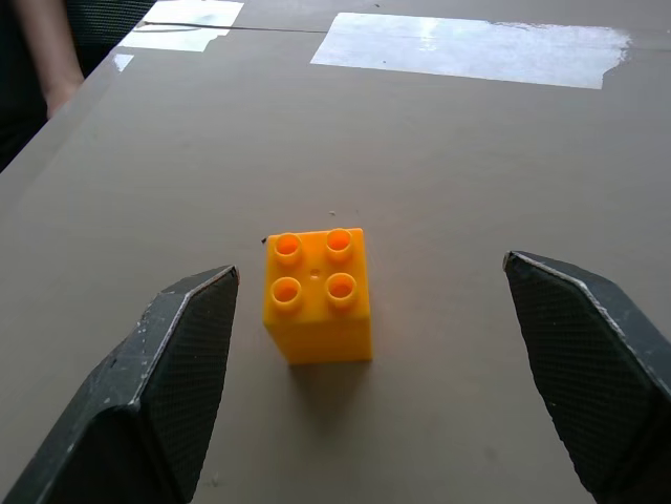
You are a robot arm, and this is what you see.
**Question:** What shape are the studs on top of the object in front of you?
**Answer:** The studs are round, like short hollow cylinders.

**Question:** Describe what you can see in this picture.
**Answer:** A yellow-orange toy building block sits on a grey surface between my two dark gripper fingers, with strips of white tape further back.

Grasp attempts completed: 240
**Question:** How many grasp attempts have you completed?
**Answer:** I have completed 240 grasp attempts.

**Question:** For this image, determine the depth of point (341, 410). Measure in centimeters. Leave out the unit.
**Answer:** 14.2

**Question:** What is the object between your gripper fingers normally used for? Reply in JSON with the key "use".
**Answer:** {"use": "building things by connecting it with other toy bricks"}

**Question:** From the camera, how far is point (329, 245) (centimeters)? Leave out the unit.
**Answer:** 13.1

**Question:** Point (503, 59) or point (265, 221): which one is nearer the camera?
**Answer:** point (265, 221)

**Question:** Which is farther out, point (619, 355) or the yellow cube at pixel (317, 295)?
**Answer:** yellow cube at pixel (317, 295)

